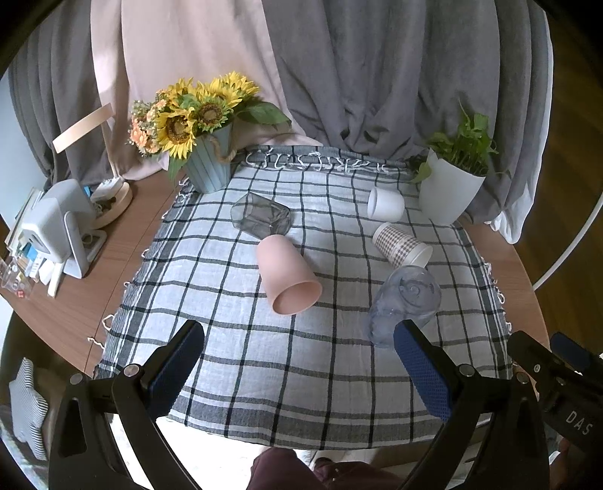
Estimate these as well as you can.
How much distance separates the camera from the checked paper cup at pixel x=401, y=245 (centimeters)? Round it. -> Depth: 35 centimeters.
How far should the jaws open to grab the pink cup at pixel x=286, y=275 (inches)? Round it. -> About 3 inches.
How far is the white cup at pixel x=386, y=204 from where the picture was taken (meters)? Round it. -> Roughly 0.42 meters.
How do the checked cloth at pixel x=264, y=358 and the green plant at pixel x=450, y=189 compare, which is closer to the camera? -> That's the checked cloth.
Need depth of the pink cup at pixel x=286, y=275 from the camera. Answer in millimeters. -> The pink cup at pixel x=286, y=275 sits about 293 millimeters away.
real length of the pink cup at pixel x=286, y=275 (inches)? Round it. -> close to 5 inches
